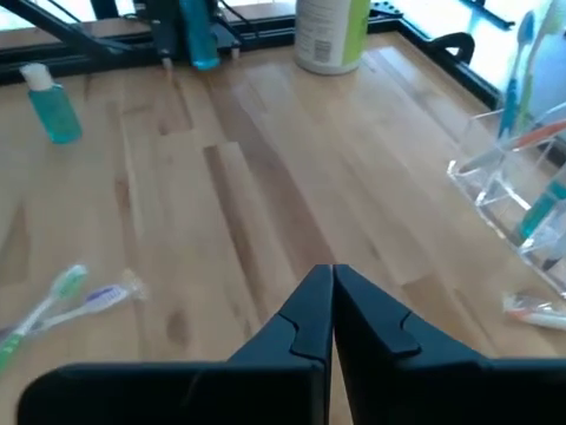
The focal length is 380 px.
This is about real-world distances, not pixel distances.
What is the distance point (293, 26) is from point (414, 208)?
0.425 metres

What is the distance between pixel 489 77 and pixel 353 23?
0.733 ft

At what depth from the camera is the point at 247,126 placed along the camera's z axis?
0.495 meters

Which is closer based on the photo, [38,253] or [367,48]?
[38,253]

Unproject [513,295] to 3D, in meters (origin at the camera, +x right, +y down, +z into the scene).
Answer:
(0.211, 0.076, 0.336)

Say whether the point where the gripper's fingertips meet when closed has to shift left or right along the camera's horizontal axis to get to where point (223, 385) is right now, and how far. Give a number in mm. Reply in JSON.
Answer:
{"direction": "left", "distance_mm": 21}

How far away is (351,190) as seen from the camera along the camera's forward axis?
1.385 feet

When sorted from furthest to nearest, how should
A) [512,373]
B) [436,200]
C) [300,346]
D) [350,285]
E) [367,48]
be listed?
[367,48]
[436,200]
[350,285]
[300,346]
[512,373]

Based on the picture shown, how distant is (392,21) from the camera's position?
679mm

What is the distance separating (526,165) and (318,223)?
0.267 metres

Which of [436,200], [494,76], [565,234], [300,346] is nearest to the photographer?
[300,346]

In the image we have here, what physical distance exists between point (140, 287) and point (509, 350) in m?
0.318

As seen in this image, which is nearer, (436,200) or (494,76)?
(436,200)

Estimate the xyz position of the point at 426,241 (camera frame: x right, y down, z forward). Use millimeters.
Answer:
(145, 29, 377)

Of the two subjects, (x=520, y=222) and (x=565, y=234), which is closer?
(x=565, y=234)

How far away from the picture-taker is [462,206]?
0.408 m

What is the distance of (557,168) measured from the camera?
0.441 meters

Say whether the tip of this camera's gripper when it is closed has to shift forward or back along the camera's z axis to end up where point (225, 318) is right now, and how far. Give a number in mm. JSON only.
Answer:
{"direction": "forward", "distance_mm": 214}

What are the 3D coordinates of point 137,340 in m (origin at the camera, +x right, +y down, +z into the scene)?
(-0.116, 0.103, 0.309)

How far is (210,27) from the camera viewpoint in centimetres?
61.5

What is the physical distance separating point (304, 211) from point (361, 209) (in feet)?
0.199

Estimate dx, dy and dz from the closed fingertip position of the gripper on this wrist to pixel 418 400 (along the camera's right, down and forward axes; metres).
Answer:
(0.002, 0.006, -0.060)

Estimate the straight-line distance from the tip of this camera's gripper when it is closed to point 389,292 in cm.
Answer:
25.0

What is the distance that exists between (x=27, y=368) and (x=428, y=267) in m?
0.344

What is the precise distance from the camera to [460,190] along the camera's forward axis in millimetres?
423

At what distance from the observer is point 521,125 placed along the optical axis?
378mm

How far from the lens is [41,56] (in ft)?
1.884
